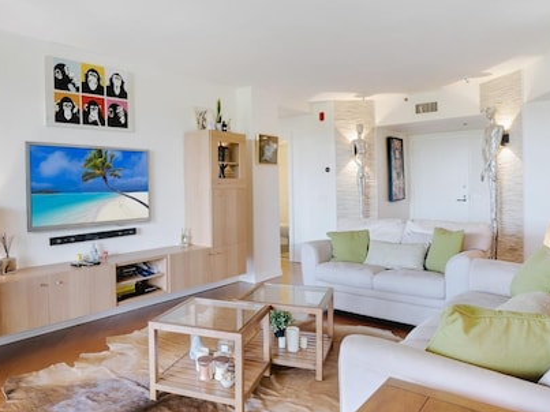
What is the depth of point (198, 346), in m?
2.441
